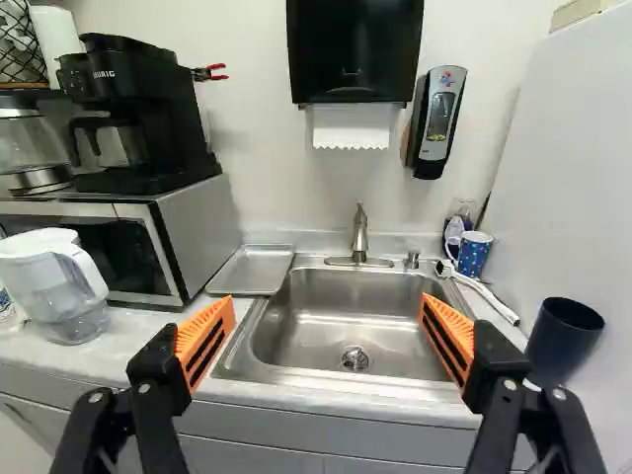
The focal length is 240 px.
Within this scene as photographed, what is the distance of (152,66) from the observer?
1.716 ft

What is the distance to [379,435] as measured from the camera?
0.47 meters

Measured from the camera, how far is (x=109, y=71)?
1.510 feet

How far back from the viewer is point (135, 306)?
68.2 cm

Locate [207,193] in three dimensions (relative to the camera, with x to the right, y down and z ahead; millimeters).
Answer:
(-375, -170, 748)

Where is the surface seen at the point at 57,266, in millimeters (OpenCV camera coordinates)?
(-561, 41, 477)

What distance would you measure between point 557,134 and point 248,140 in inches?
34.06

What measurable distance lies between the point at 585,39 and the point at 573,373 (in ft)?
2.17

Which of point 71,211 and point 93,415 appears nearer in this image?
point 93,415

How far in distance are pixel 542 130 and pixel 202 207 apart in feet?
3.06

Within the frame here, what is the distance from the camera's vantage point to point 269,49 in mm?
701

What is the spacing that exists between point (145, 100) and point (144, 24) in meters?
0.40

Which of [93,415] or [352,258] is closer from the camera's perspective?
[93,415]

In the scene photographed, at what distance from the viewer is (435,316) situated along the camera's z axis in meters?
0.15

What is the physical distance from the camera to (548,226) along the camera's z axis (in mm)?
528

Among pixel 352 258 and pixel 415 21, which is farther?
pixel 352 258

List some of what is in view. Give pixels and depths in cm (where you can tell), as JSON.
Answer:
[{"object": "water pitcher", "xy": [45, 277]}, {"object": "microwave", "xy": [207, 227], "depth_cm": 76.4}, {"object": "black towel dispenser", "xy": [353, 48], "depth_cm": 51.5}, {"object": "black coffee maker", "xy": [139, 119], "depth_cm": 57.3}, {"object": "pale table", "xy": [139, 342]}, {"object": "soap dispenser", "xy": [436, 123], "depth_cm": 66.9}]

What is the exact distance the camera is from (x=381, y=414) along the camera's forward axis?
1.443ft
